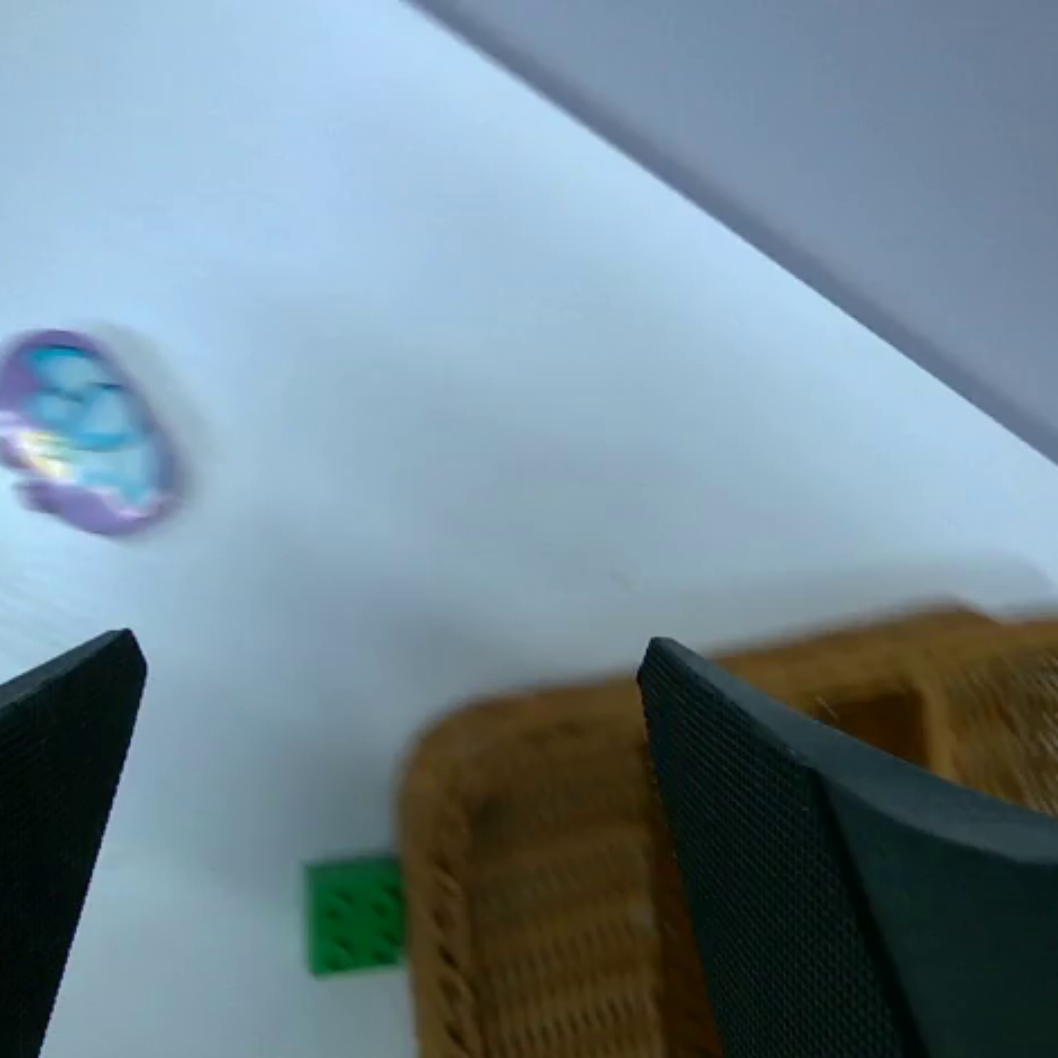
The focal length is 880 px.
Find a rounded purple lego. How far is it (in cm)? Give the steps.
Location: (79, 431)
Endpoints: (6, 344), (145, 530)
Span in the image = √((145 − 6)² + (530 − 344)²) = 232 px
Actual span ≈ 6.9 cm
Distance from the camera = focal length × actual span ÷ span in the image = 880 × 6.9 ÷ 232 = 26.2 cm
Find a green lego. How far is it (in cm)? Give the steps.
Location: (359, 912)
Endpoints: (349, 858), (360, 970)
Span in the image = √((360 − 349)² + (970 − 858)²) = 113 px
Actual span ≈ 3.7 cm
Distance from the camera = focal length × actual span ÷ span in the image = 880 × 3.7 ÷ 113 = 28.8 cm
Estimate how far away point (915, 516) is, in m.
0.37
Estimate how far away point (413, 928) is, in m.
0.25
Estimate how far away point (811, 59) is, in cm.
25.6
